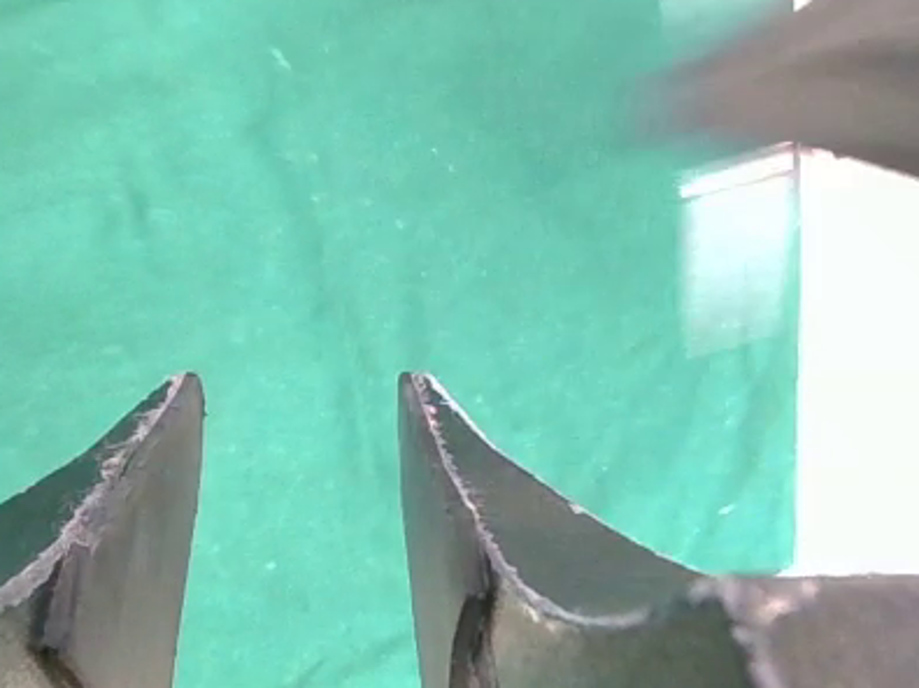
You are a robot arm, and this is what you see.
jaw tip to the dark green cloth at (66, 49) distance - 5.3 in
